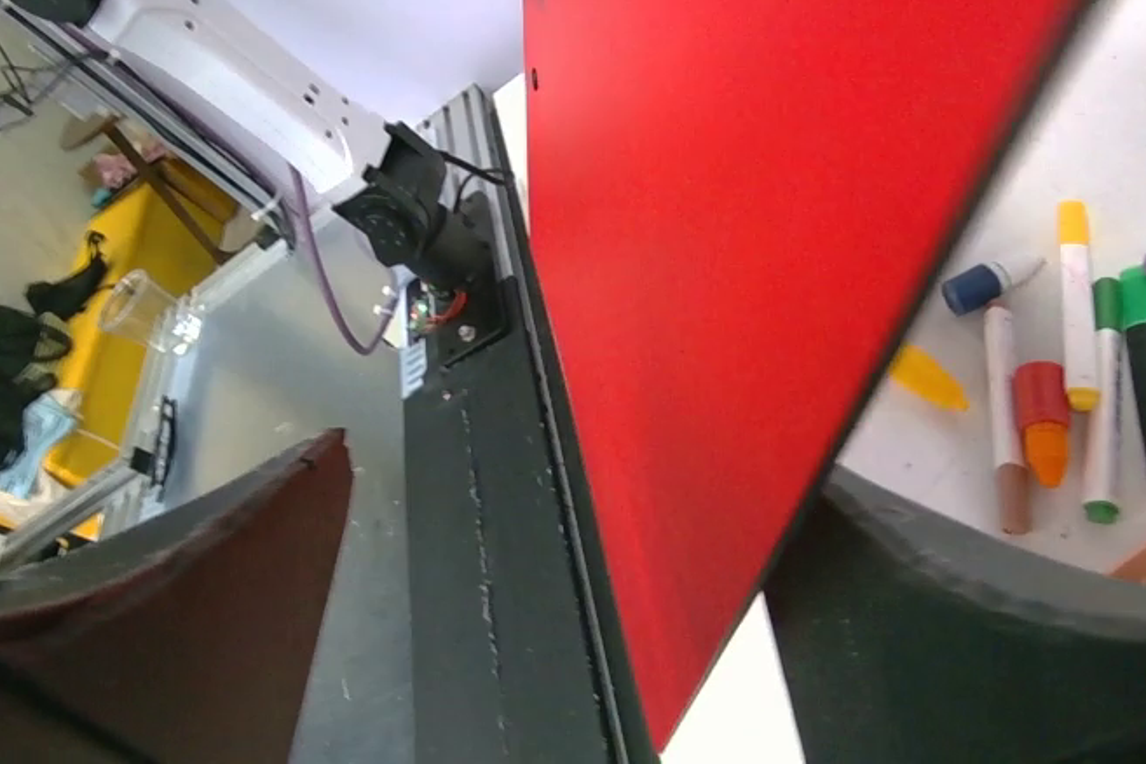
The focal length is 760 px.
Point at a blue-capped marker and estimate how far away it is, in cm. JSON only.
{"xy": [995, 276], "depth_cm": 38.3}
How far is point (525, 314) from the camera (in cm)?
60.4
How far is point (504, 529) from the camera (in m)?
0.50
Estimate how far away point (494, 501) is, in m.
0.52
